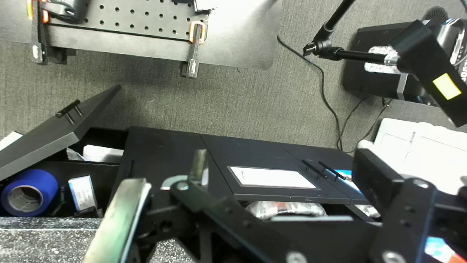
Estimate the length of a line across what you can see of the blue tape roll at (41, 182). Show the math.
Physical size ≈ 11.0 cm
Edges: (15, 179), (45, 209)
Size in the image = √((45 - 15)² + (209 - 179)²) = 42 px
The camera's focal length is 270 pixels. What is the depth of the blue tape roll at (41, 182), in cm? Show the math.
Distance from the camera = focal length · physical size / size in the image = 270 · 11.0 / 42 = 70.7 cm
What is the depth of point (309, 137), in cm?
145.2
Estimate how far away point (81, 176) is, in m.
0.814
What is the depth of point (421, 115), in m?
1.631
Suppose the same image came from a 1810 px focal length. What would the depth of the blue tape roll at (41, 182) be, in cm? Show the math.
Distance from the camera = focal length · physical size / size in the image = 1810 · 11.0 / 42 = 474.0 cm
